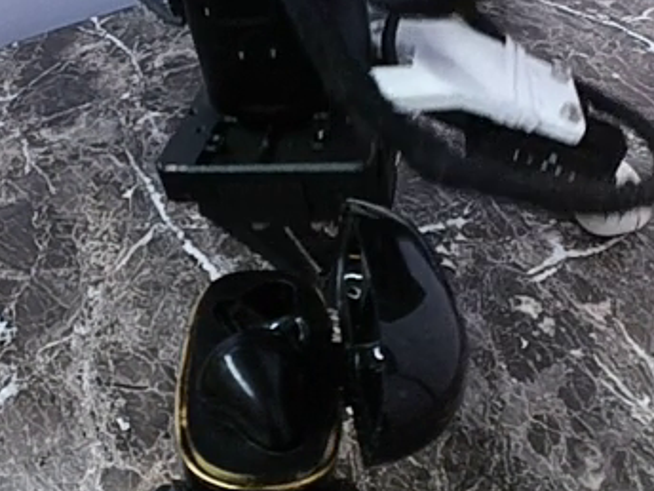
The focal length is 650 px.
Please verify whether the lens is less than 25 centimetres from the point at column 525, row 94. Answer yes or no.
yes

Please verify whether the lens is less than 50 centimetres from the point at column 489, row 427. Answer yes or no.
yes

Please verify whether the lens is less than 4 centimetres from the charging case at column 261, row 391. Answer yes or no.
no

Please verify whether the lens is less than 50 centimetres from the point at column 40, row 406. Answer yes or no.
yes

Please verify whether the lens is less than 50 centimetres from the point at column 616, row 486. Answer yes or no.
yes

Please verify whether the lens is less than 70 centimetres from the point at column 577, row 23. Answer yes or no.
yes

